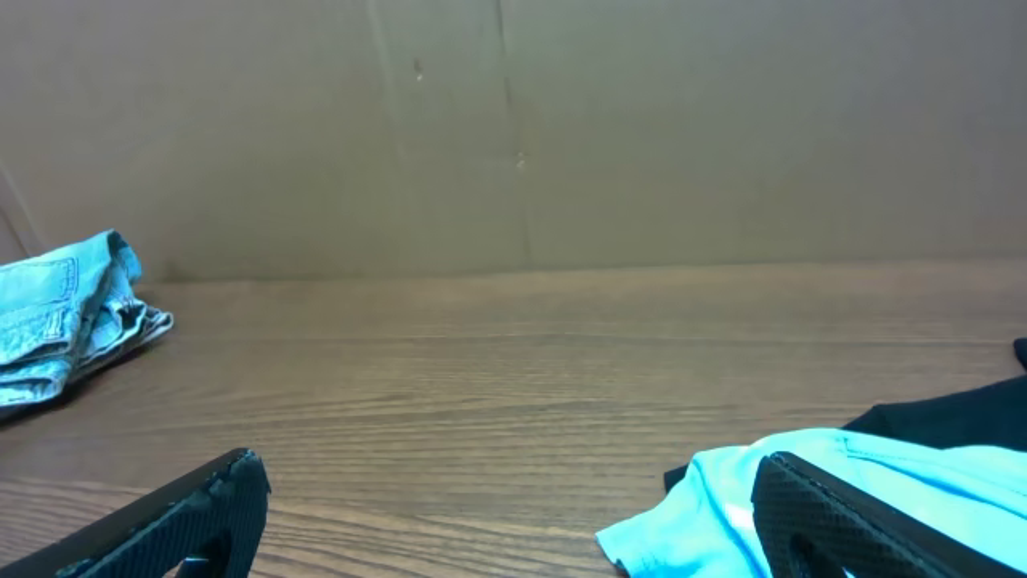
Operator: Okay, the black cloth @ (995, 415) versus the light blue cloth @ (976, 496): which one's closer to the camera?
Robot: The light blue cloth.
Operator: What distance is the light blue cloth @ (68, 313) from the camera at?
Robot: 525 millimeters.
